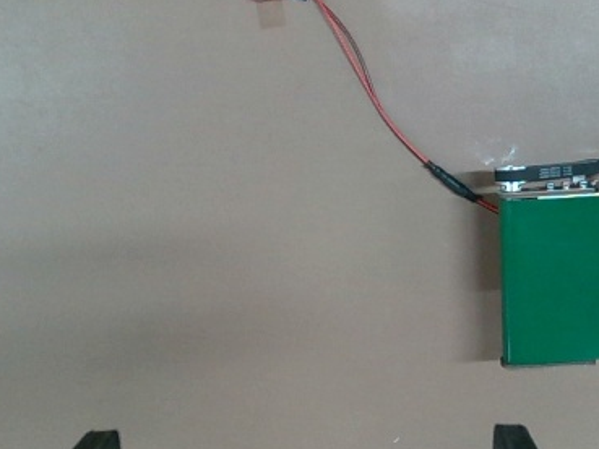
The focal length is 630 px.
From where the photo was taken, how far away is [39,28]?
1.947ft

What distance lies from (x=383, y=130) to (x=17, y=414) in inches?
18.29

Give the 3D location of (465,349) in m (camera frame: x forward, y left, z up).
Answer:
(0.619, -0.165, -0.124)

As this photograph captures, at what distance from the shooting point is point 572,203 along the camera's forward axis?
1.700 ft

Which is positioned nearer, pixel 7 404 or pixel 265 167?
pixel 265 167

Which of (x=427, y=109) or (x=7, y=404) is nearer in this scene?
(x=427, y=109)

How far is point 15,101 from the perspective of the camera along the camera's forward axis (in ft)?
1.99

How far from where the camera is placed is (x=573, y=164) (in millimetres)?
534

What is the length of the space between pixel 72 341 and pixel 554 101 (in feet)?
1.72

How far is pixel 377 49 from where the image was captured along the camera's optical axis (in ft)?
1.89

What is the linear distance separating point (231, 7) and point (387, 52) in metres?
0.15

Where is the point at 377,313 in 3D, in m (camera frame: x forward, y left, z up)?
(0.618, -0.078, -0.088)

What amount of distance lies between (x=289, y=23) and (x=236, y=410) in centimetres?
38.3

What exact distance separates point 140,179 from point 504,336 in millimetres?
367

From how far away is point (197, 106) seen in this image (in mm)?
596

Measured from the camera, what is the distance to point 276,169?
601mm

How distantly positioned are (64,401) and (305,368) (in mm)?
246

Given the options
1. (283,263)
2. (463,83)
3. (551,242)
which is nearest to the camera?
(551,242)

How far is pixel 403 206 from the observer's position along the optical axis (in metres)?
0.60

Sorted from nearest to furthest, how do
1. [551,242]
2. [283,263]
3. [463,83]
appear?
1. [551,242]
2. [463,83]
3. [283,263]

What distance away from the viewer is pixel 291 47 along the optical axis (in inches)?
22.86

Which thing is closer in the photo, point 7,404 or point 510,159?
point 510,159

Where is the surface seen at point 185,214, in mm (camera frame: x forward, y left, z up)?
(615, 108, 10)
